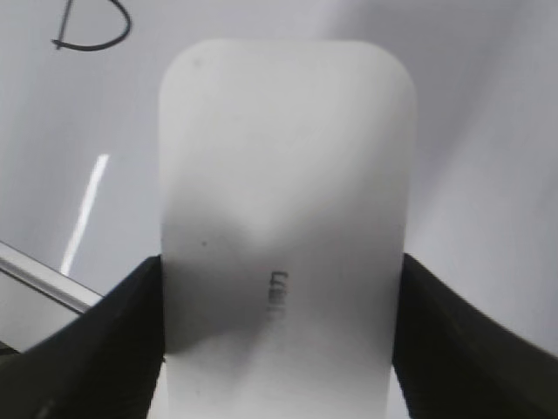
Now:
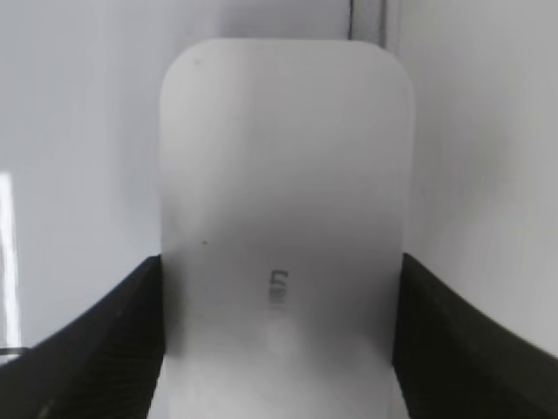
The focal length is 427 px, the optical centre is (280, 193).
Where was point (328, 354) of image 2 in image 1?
out of view
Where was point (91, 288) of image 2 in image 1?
[434, 182]
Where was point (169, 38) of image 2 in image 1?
out of view
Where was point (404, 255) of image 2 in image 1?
on the gripper
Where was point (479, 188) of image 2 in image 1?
out of view
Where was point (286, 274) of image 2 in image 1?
moved
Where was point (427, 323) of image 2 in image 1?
on the gripper
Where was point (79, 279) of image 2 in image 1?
[428, 172]
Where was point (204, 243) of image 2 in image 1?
moved
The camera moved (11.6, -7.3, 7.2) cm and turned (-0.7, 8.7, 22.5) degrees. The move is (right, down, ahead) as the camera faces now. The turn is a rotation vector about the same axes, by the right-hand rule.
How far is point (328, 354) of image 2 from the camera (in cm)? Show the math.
Match in image 1: out of view, so can't triangulate
Estimated depth ≈ 10.8 cm
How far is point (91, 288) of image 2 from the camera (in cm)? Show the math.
Match in image 1: (434, 182)
Lens distortion: small
Corrected for the turn = (434, 182) rotated by (0.7, -8.7, -22.5) degrees = (350, 134)
Disparity in x = 350 - 91 = 259 px
Pixels from centre = 350 - 280 = 70 px
Depth = (focal length · move right - pixels from centre · move ahead) / disparity = (427 · 11.6 - 70 · 7.2) / 259 = (4953.2 - 504) / 259 = 4449.2 / 259 = 17.2 cm
